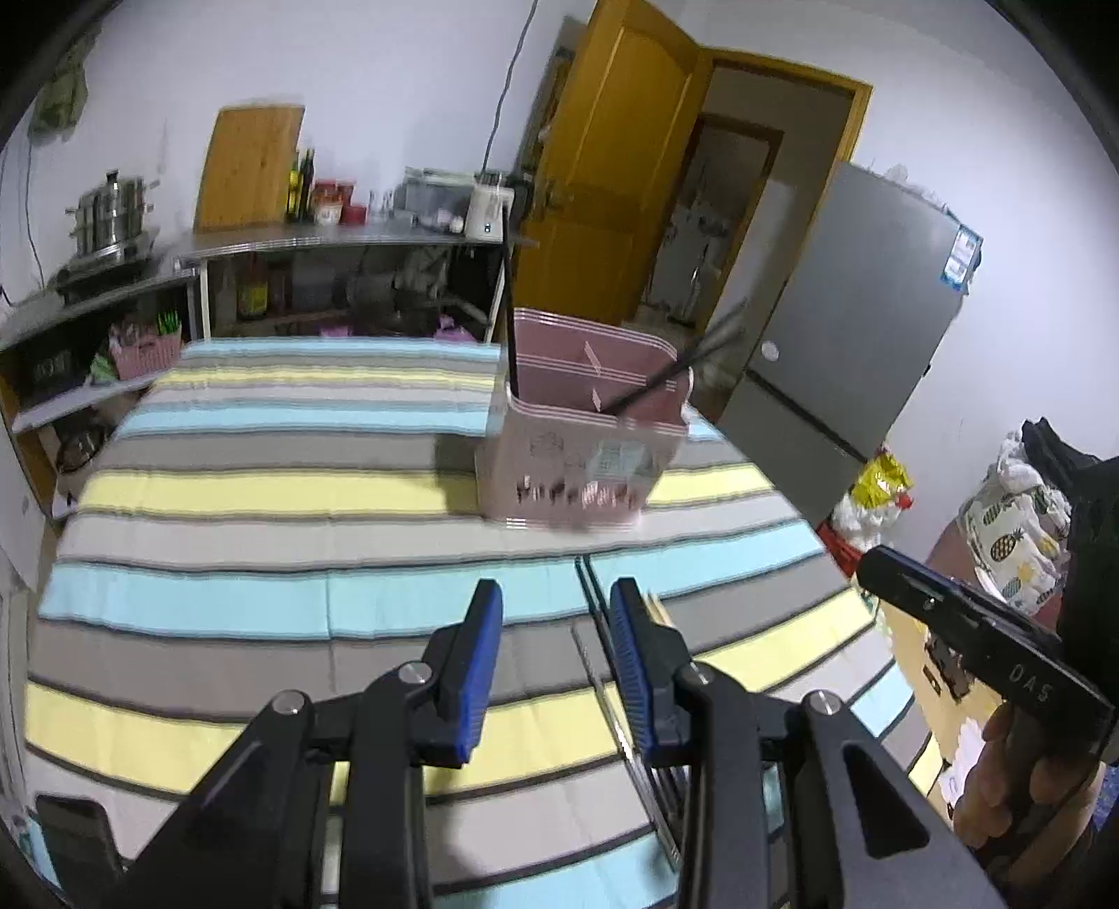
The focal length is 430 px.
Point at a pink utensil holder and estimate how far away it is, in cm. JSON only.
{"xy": [557, 462], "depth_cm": 31.6}
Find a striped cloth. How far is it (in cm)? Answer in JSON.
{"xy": [278, 522], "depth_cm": 27.0}
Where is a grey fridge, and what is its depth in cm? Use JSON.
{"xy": [875, 289], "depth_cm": 84.4}
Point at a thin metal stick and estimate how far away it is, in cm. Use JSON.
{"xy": [662, 828], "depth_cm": 18.4}
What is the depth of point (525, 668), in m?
0.250
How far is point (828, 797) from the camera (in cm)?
4.0
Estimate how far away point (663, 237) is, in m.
3.243
